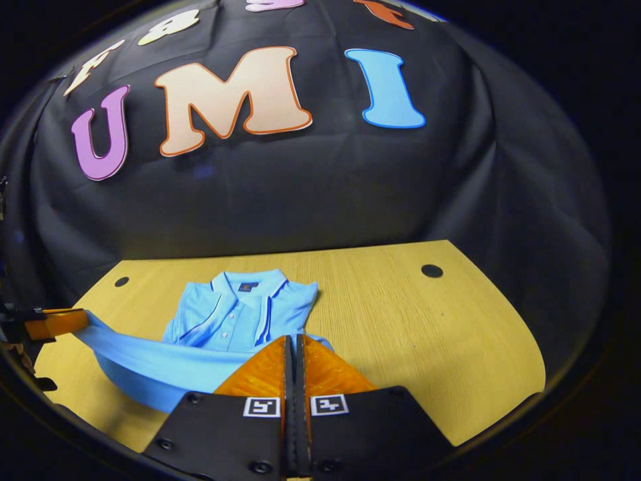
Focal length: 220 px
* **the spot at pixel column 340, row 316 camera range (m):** 0.34
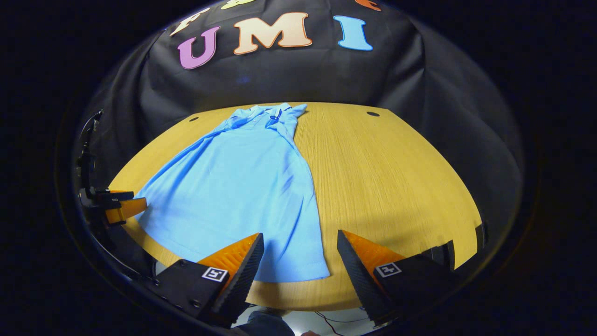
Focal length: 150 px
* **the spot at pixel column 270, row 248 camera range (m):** 0.15
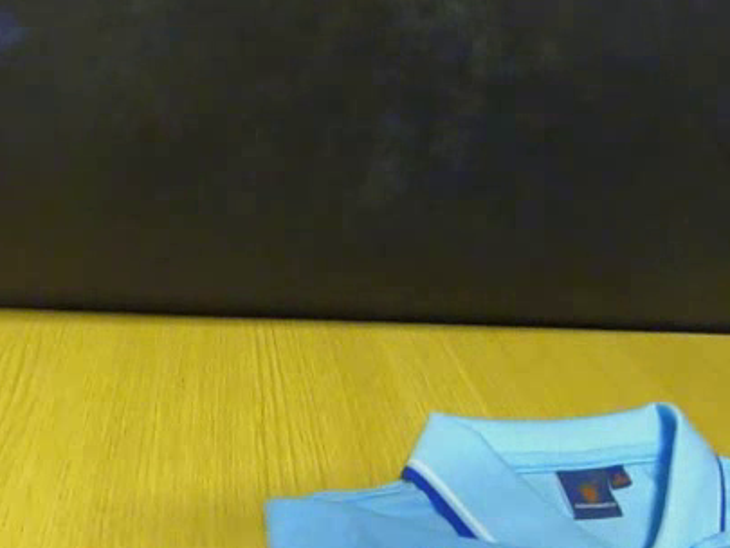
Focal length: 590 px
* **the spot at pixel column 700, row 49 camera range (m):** 0.24
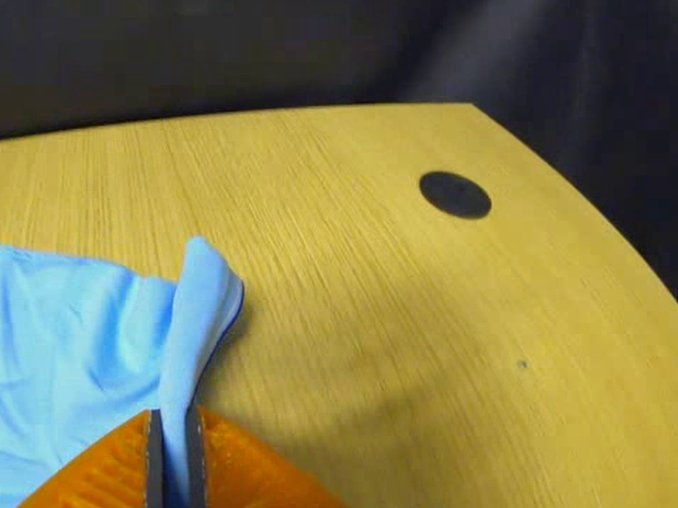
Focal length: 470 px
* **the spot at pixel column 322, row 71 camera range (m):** 0.36
